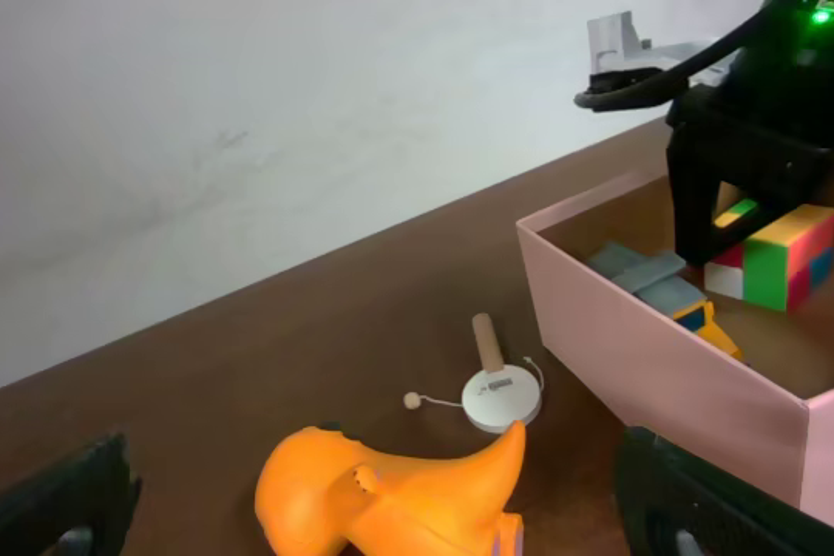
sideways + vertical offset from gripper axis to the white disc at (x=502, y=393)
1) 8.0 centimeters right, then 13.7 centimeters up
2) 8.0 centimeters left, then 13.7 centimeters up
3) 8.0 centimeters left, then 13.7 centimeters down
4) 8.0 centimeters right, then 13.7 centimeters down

4

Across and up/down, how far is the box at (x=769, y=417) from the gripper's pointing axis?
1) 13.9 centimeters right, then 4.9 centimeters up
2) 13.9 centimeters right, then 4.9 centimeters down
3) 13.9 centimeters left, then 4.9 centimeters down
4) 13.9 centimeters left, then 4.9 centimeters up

2

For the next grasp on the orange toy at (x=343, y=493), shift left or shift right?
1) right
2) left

2

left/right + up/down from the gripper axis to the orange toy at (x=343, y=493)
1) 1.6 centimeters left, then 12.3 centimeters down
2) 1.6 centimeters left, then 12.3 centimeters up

1

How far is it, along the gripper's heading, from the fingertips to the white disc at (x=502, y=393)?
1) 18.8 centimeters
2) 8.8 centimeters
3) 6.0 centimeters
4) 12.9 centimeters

1

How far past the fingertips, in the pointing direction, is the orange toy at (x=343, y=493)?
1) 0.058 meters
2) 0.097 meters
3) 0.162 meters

2

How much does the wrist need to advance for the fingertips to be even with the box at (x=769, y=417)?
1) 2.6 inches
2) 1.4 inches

1

